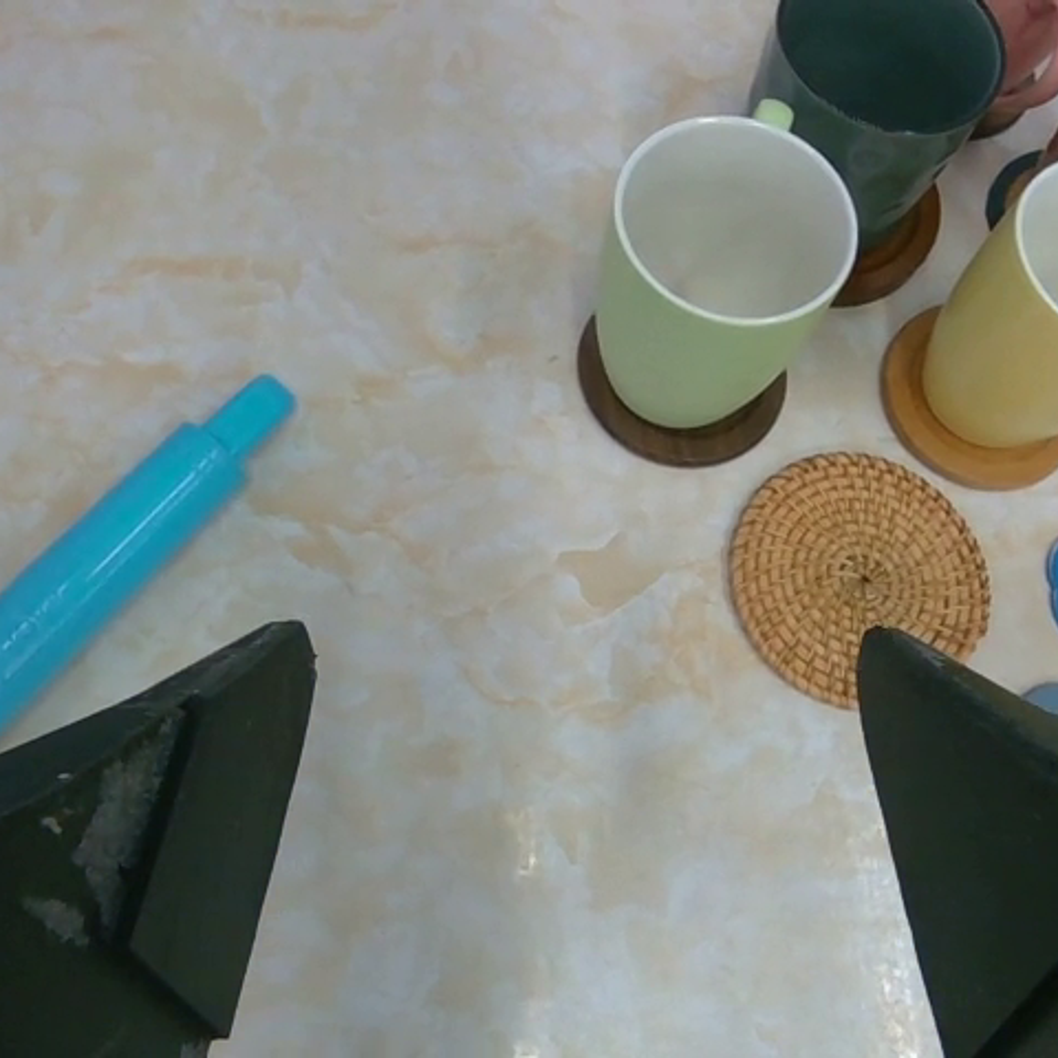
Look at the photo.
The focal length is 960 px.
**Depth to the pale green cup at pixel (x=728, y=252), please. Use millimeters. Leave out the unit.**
375

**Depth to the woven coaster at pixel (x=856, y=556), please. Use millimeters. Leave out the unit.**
387

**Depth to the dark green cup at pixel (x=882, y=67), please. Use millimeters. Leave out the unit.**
399

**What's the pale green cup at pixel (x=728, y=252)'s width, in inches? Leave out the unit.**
3.9

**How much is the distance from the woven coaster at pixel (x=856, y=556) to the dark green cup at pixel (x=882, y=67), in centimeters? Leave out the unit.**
20.7

